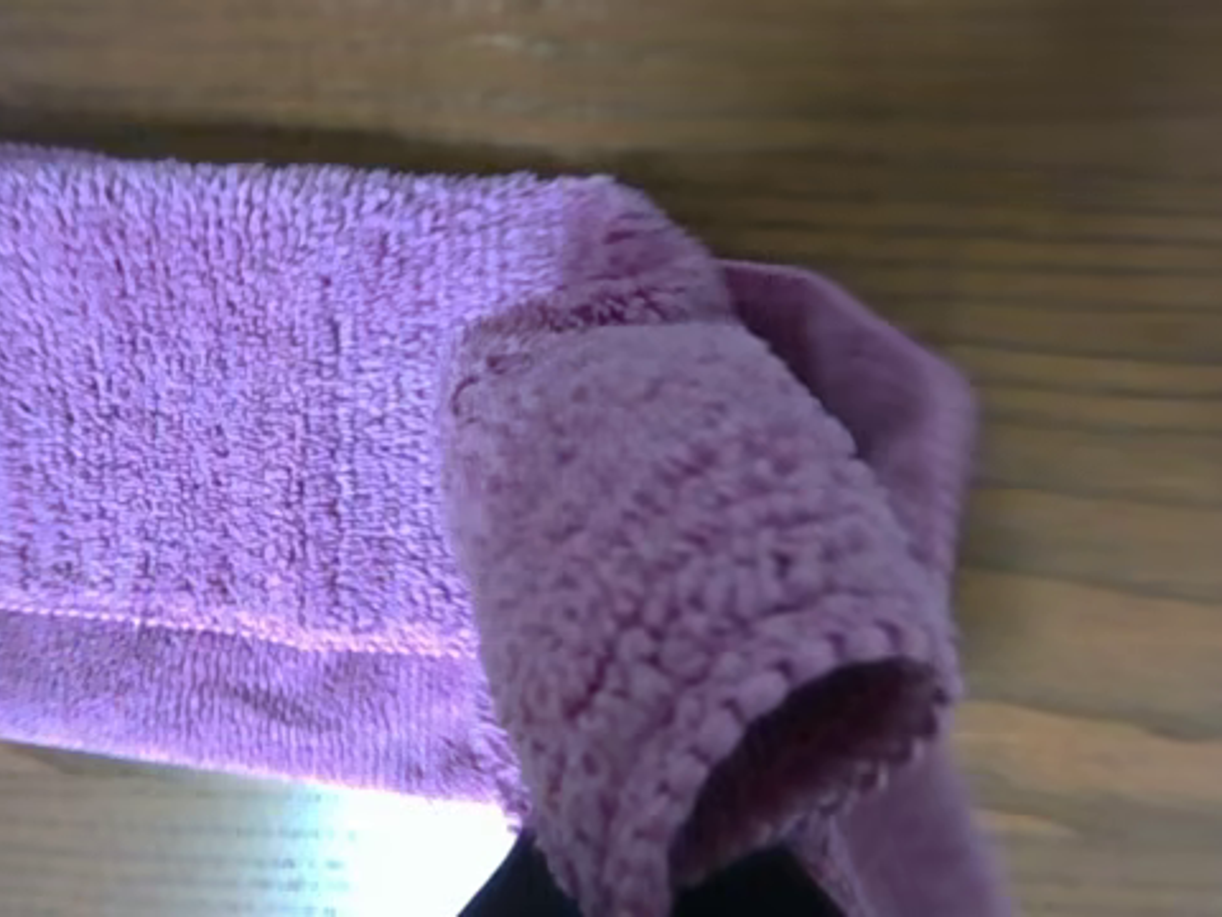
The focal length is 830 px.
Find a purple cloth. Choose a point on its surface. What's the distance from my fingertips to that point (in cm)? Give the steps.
Where the fingertips would meet: at (634, 758), depth ≈ 9.5 cm
Purple cloth: at (370, 482), depth ≈ 14.2 cm
Ahead = object depth − fingertip depth = 14.2 − 9.5 = 4.7 cm
Right of the fingertips ≈ -4.5 cm
Down from the fingertips ≈ -3.0 cm
Distance = √(ahead² + right² + down²) = √(4.7² + (-4.5)² + (-3.0)²) = 7.2 cm
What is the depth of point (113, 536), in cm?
14.9
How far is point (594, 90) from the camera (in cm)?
14.3
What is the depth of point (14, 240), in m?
0.141
